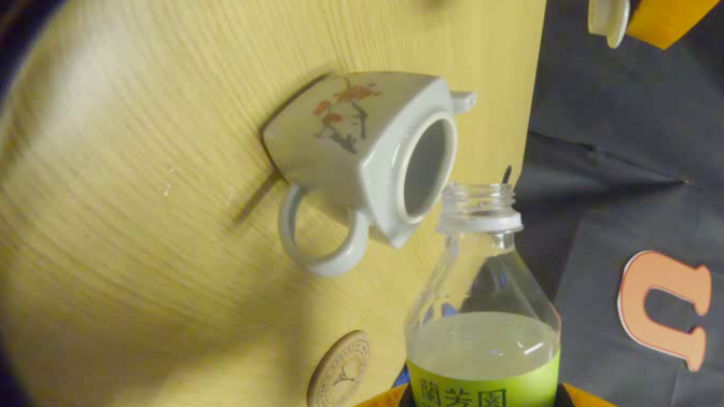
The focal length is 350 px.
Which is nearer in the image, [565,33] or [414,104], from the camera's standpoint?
[414,104]

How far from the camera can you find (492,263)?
0.106m

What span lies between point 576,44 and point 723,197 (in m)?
0.833

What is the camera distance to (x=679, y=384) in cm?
40.7

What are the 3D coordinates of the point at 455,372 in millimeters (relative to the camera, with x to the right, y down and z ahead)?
(25, 60, 93)

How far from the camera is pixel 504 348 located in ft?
0.301

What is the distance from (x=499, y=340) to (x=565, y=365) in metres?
0.624

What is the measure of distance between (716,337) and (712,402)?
0.208m

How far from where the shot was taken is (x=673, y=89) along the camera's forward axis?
65.3 cm

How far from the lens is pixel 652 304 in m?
0.556

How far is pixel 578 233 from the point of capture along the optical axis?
0.724 metres

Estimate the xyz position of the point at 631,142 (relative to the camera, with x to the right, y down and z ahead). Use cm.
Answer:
(84.6, -25.9, 85.6)

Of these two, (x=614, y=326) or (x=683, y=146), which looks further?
(x=683, y=146)

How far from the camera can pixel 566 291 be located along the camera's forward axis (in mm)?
626

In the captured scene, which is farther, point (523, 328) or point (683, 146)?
point (683, 146)

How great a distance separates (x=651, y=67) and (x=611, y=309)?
80.2 centimetres

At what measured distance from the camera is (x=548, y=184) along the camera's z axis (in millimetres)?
894
